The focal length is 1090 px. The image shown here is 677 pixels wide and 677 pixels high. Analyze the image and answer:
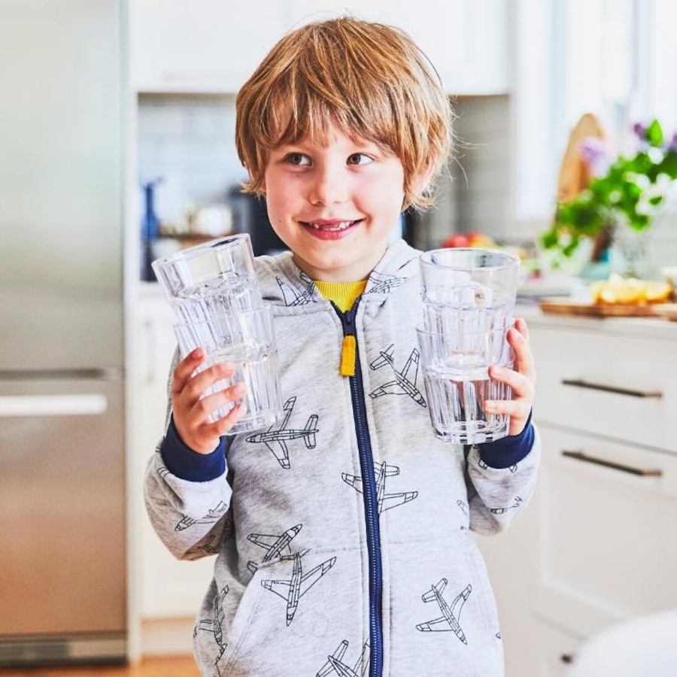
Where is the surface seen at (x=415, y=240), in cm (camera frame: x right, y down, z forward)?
(25, -32, 357)

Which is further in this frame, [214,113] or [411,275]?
[214,113]

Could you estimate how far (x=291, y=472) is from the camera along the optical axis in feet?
3.49

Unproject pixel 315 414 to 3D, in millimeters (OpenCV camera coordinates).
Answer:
(-23, 75, 1077)

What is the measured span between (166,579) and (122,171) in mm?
1087

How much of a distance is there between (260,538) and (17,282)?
74.2 inches

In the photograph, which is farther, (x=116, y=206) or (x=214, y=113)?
(x=214, y=113)

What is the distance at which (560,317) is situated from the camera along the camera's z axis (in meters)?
2.07

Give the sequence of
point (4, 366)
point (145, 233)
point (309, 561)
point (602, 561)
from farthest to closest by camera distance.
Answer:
point (145, 233), point (4, 366), point (602, 561), point (309, 561)

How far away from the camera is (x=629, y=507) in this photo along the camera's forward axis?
75.9 inches

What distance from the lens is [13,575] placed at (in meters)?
2.80

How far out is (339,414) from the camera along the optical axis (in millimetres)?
1076

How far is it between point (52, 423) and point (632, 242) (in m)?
1.52

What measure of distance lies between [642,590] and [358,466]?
103 cm

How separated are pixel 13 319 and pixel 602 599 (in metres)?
1.61

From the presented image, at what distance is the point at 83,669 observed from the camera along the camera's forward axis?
2.86m

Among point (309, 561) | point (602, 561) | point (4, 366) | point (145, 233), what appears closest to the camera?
point (309, 561)

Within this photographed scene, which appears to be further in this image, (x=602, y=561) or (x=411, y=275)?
(x=602, y=561)

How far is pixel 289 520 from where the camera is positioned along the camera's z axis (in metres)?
1.05

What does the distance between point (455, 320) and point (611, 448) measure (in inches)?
43.0

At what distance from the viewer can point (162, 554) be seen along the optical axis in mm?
2900

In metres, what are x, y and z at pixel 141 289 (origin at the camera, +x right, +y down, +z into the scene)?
(-0.52, -0.13, 2.89)

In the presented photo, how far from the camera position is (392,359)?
1108mm
